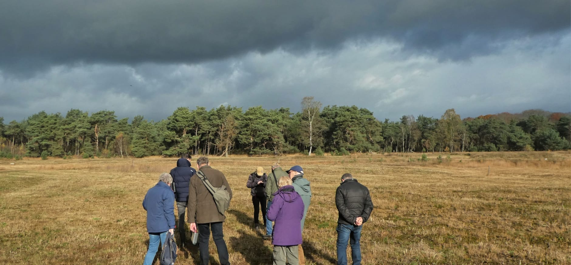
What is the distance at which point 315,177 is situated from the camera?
88.1ft

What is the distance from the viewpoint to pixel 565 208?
13.0 metres

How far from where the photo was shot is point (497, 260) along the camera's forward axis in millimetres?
7121

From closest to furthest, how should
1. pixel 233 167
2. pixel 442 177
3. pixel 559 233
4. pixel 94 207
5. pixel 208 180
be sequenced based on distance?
pixel 208 180, pixel 559 233, pixel 94 207, pixel 442 177, pixel 233 167

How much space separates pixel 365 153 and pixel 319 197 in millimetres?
62165

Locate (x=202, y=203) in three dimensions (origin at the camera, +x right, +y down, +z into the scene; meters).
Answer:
(-1.55, 1.32, 5.68)

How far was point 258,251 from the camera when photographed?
7.79 m

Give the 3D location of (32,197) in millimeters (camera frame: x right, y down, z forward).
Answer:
(-14087, 3587, 16984)

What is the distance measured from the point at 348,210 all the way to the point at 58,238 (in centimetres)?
854

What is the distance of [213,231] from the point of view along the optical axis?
576 cm

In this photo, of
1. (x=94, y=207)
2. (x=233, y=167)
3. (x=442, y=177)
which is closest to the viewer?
(x=94, y=207)

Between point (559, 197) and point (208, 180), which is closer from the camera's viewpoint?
point (208, 180)

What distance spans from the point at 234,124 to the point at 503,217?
69.8 meters

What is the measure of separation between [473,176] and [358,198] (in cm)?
2712

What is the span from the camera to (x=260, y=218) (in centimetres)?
1166

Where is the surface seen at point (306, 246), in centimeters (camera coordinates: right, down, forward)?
(56, 305, 816)

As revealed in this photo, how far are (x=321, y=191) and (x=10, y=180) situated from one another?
2585 cm

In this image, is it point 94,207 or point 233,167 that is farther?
point 233,167

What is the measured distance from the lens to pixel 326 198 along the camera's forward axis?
52.1 ft

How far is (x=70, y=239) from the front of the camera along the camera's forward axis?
888 cm

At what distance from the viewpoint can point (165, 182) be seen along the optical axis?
5832mm

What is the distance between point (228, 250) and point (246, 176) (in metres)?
20.8

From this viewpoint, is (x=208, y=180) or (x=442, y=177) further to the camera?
(x=442, y=177)
